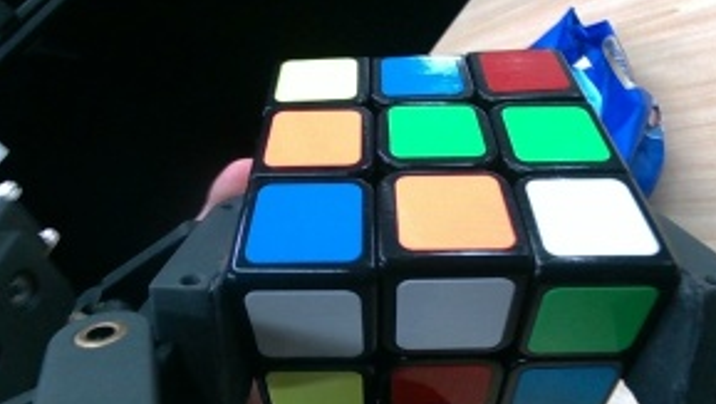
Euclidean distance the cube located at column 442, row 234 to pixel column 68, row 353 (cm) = 4.6
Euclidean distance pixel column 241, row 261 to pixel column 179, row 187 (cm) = 107.6
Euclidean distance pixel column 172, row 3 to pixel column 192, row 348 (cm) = 114.3
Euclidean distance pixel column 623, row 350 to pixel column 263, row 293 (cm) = 5.2
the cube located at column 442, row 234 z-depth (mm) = 68
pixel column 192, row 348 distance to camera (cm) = 6.7
